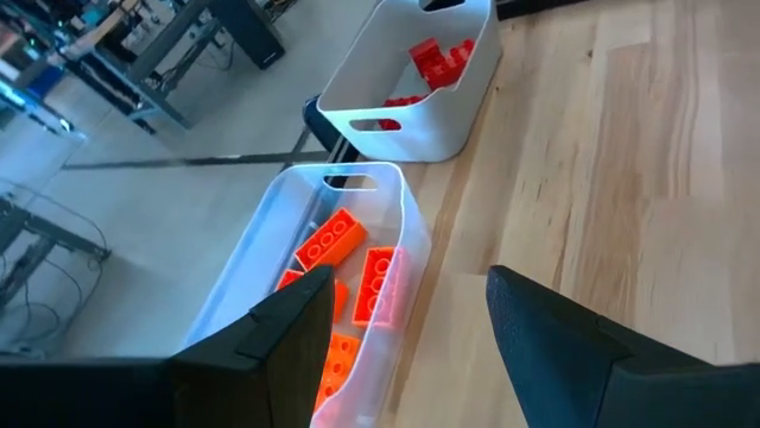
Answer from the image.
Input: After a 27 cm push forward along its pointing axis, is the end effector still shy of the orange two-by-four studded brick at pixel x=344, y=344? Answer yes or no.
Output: no
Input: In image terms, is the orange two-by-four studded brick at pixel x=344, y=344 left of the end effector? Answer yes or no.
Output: yes
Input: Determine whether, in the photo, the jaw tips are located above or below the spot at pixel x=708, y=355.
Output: above
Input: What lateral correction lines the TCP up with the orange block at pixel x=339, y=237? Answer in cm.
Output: left: 5.1 cm
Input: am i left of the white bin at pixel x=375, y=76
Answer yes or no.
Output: no
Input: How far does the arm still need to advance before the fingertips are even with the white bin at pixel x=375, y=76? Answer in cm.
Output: about 38.5 cm
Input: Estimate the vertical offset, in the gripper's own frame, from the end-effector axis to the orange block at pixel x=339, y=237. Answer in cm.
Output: down: 8.3 cm
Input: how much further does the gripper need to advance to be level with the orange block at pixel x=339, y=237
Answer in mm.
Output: about 232 mm
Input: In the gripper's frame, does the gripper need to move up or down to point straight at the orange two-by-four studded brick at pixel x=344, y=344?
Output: down
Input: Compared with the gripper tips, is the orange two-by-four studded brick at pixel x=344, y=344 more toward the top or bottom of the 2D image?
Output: bottom
